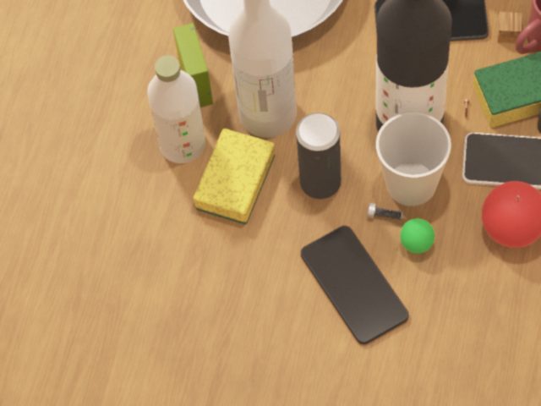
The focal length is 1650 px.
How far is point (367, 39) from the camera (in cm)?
220.2
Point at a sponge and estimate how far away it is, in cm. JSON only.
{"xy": [234, 176], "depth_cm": 207.9}
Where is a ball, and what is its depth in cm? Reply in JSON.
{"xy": [417, 235], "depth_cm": 201.7}
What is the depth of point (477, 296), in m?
2.020
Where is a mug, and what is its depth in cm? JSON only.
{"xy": [531, 31], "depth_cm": 210.9}
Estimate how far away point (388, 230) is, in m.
2.068
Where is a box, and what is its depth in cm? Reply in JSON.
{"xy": [193, 61], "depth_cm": 210.1}
